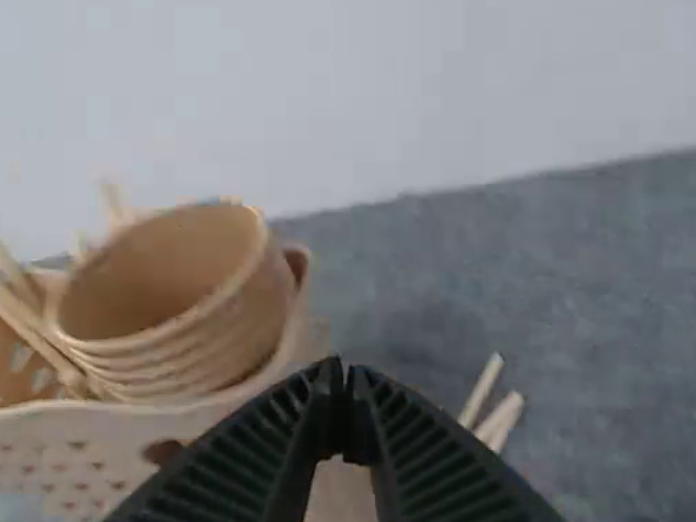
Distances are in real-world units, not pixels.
* **measured distance the spot at (592, 320) to the spot at (143, 71):** 371 mm
* **farther from camera (the spot at (143, 71) vs the spot at (592, 320)):** the spot at (143, 71)
* **distance camera to the spot at (251, 506):** 88 mm
* **measured depth of the spot at (209, 416):** 221 mm
* **the spot at (681, 17) camera range:** 424 mm
